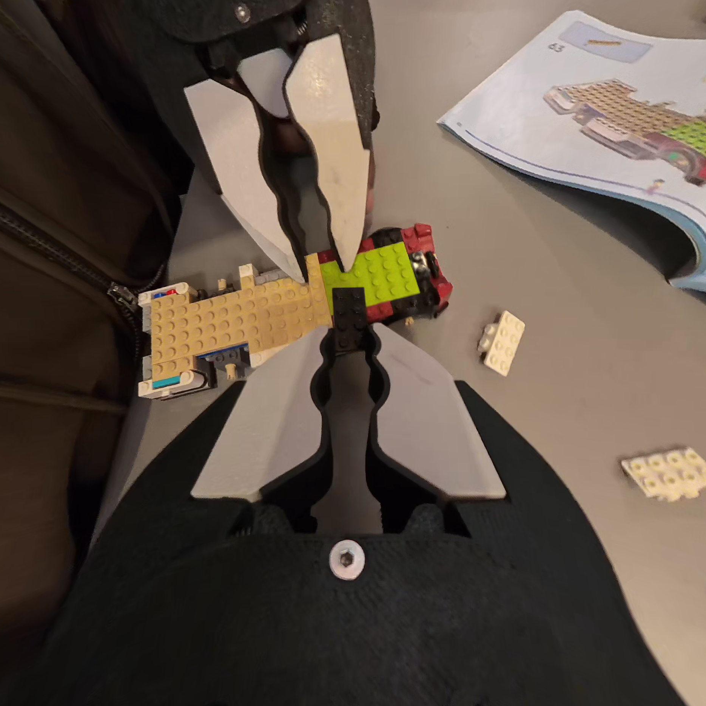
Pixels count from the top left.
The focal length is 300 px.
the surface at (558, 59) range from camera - 8.0 inches
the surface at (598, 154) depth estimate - 6.6 inches
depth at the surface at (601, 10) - 8.2 inches
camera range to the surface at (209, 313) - 6.8 inches
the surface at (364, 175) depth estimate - 5.4 inches
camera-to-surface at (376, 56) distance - 9.1 inches
